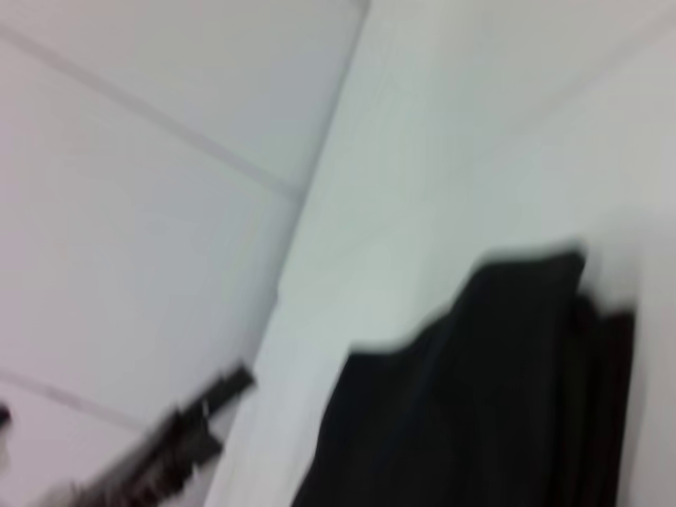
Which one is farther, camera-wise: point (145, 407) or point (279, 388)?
Point (145, 407)
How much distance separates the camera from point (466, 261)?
About 47.4 cm
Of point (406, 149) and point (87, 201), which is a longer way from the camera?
Point (87, 201)
